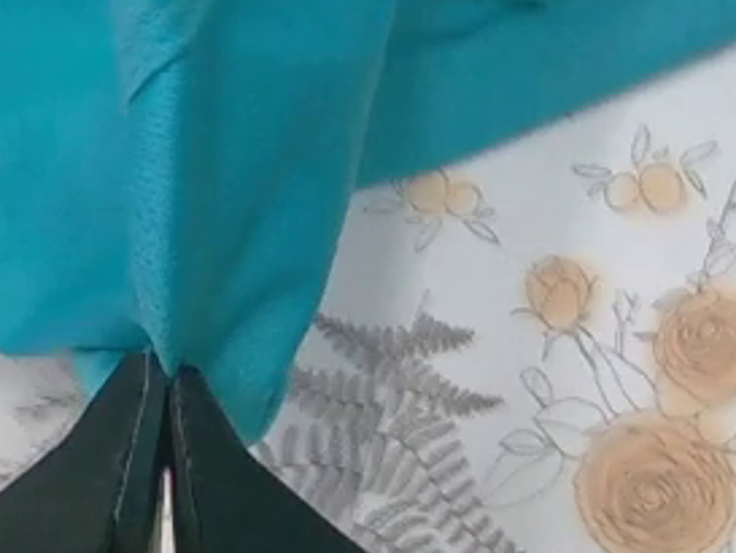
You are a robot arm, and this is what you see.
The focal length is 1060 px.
The estimated depth of the point at (551,130) from the camera is 30.2 cm.
The picture puts the point at (572,370) at a depth of 29.6 cm.
The real-world distance between the point at (572,370) and the point at (346,311) is approximately 6.2 cm.
The range from the camera to the point at (230,484) is 9.6 cm.
From the viewpoint of this photo, the point at (497,306) is 29.8 cm away.
Looking through the camera, the point at (346,311) is about 29.7 cm away.
From the look of it, the point at (678,443) is 29.5 cm from the camera.
